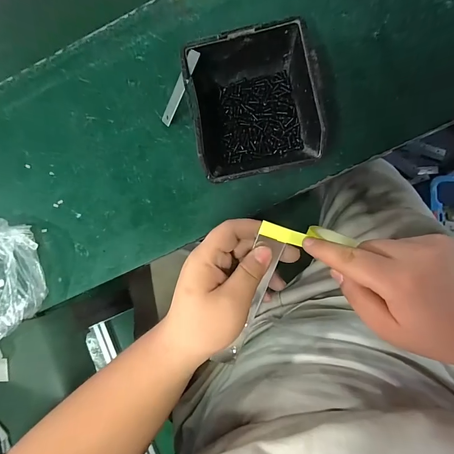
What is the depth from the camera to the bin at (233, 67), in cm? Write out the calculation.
Opposite edges: (241, 28), (271, 170)
Real size parallel to the image plane ≈ 14.7 cm
Apparent size = √((271 − 241)² + (170 − 28)²) = 145 px
Focal length ≈ 300 px
Depth = focal length × real size ÷ apparent size = 300 × 14.7 ÷ 145 = 30.4 cm
